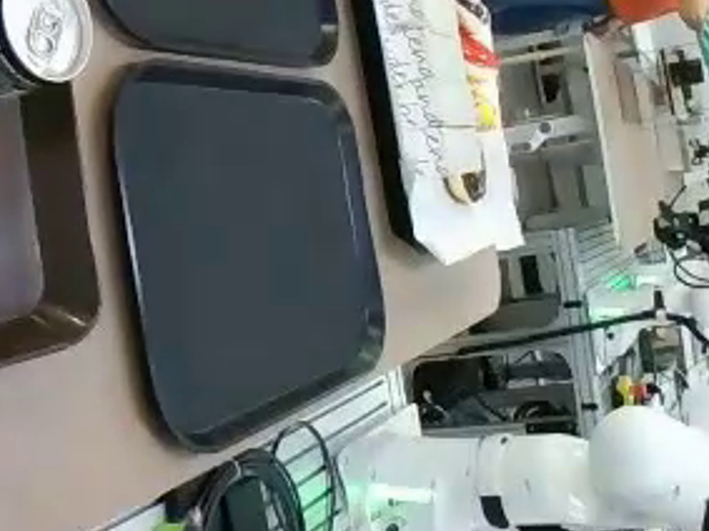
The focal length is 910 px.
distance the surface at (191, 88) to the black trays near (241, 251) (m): 0.124
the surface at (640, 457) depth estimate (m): 0.934
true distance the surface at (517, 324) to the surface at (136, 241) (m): 2.136
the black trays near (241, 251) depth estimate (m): 0.663
